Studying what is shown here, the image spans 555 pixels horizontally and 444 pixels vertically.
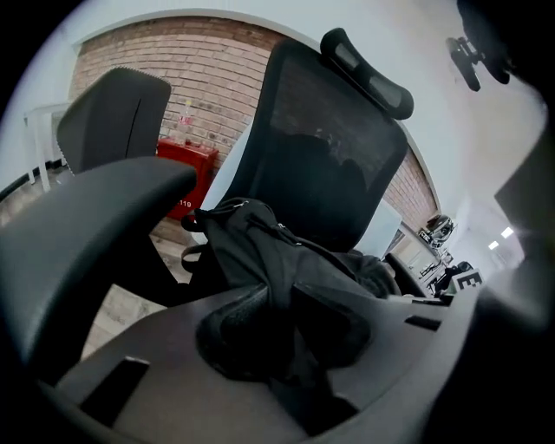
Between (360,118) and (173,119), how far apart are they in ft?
3.423

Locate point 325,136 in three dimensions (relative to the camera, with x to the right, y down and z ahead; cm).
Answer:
(11.3, -19.8, 26.8)

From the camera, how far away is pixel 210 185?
2.869 feet

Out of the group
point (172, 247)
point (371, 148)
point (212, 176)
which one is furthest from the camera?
point (212, 176)

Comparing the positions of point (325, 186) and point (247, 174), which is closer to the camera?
point (247, 174)

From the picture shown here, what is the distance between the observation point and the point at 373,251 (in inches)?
23.08

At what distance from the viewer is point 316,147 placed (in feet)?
0.895

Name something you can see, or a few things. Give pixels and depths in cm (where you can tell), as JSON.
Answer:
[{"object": "brick wall", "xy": [200, 79]}, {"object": "mesh backrest", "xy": [329, 166]}, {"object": "red cabinet", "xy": [202, 163], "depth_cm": 62.8}]

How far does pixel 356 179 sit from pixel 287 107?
0.837 ft

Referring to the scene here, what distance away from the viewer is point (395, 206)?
1259mm

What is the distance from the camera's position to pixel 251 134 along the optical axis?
23.1 centimetres

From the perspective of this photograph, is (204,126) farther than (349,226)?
Yes

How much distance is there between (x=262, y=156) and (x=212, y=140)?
735 millimetres

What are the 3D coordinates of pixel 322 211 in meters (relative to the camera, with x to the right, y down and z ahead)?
(0.118, -0.024, 0.337)

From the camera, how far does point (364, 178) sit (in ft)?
1.079

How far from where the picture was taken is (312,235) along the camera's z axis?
380 millimetres

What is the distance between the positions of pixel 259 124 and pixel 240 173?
110mm

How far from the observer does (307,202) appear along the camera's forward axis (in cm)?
31.8
